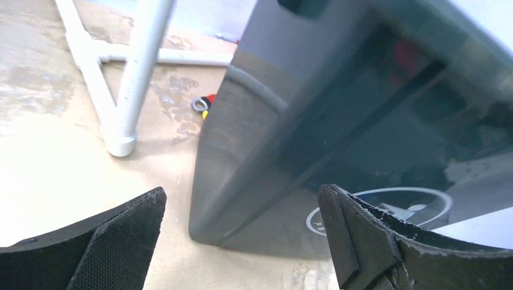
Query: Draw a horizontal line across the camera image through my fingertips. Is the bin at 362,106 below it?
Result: No.
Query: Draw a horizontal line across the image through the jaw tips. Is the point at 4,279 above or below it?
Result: In the image, the point at 4,279 is below the jaw tips.
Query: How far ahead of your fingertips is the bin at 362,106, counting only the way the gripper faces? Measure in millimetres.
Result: 40 millimetres in the pointing direction.
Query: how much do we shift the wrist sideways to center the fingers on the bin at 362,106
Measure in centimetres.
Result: 7 centimetres to the right or so.
